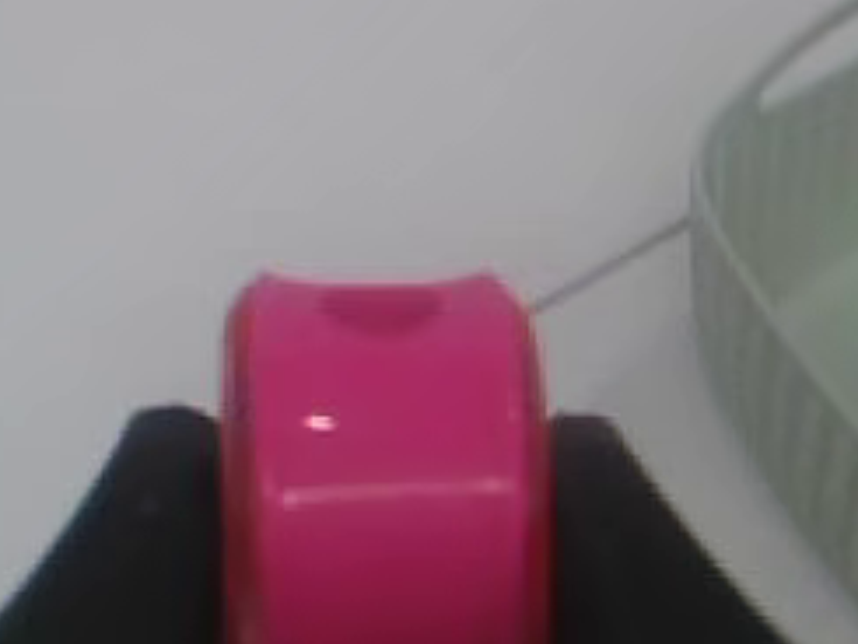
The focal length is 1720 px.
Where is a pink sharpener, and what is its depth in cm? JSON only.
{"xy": [383, 407], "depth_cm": 10.3}
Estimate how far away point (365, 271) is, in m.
0.520
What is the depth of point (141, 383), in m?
0.501
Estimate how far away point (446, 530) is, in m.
0.098
